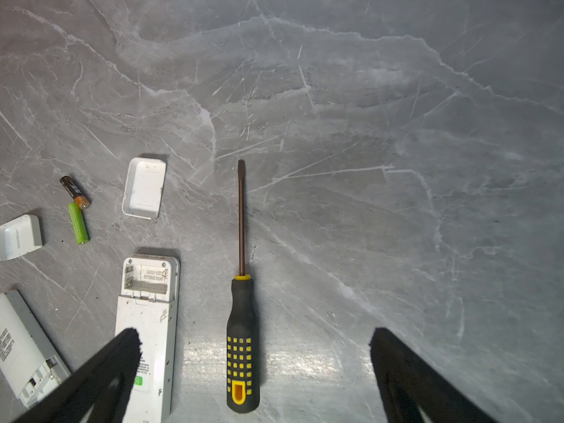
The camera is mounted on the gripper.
estimated 3D distance, the screwdriver at <241, 340> to point <55, 48> ... 386 mm
camera-to-point <319, 267> distance ... 206 mm
direct distance point <185, 112>–point <18, 96> ... 244 mm
distant one of the screwdriver at <241, 340>, point <261, 178> ... point <261, 178>
point <225, 81> z distance from camera ... 228 mm
point <55, 48> range from camera ... 259 mm
